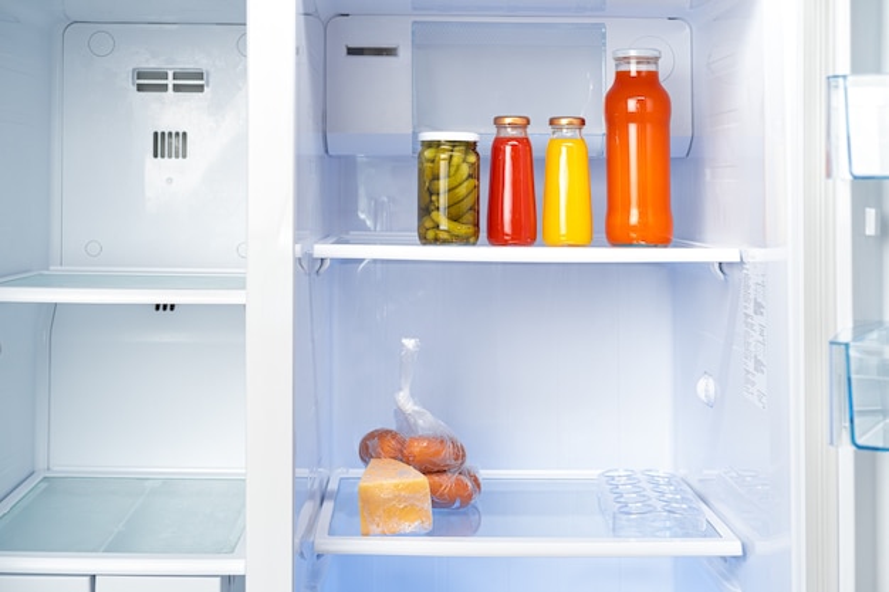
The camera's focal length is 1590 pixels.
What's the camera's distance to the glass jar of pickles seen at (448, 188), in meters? Somewhere near 2.079 meters.
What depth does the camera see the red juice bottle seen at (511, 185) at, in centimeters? Roughly 210.7 centimeters from the viewpoint.
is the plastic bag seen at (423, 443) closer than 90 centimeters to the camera No
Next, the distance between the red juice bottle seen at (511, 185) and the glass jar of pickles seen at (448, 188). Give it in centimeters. Just about 8.9 centimeters.
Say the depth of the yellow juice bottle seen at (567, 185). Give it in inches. Its depth is about 83.0 inches.
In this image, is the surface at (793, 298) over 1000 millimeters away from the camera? Yes
